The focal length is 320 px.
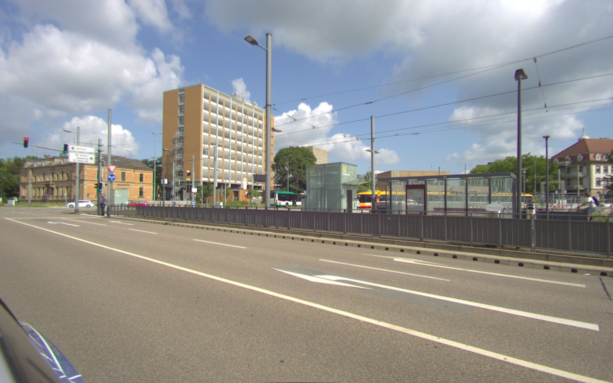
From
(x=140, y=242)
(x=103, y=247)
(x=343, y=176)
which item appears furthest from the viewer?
(x=343, y=176)

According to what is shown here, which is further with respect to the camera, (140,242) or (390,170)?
(390,170)

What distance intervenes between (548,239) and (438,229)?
262 cm

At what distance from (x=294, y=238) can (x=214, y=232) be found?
4.54m

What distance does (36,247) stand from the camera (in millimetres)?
9534

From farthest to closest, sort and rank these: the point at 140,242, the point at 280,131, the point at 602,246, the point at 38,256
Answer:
the point at 280,131 > the point at 140,242 > the point at 38,256 > the point at 602,246

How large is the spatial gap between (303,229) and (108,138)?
2321 centimetres

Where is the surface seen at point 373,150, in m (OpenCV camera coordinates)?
(5.14, -2.81, 22.81)

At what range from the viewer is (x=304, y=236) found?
1277 cm

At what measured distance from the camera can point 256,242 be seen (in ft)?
37.9

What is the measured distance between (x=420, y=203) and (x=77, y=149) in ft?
95.9

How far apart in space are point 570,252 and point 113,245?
12.4m

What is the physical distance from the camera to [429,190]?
801 inches

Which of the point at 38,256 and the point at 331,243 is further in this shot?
the point at 331,243

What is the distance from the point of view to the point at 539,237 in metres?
8.02

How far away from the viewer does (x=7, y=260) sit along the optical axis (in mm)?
7440

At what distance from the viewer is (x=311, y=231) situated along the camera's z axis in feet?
41.8

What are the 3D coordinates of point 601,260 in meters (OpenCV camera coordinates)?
(6.70, 1.52, 7.14)

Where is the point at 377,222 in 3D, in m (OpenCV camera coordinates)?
(2.61, 1.06, 10.91)

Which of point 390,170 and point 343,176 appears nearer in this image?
point 343,176

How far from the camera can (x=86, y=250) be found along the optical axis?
28.9 feet

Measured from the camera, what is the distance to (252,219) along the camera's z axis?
15.1 metres

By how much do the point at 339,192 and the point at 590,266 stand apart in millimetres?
18617
